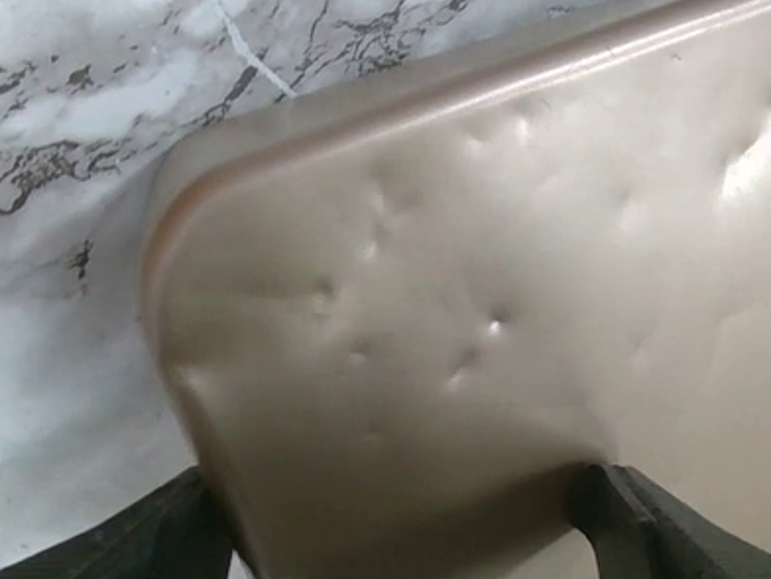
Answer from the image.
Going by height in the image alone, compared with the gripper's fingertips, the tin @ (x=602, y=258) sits higher.
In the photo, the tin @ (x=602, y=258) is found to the right of the gripper.
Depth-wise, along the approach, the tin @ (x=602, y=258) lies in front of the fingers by 2.1 centimetres.
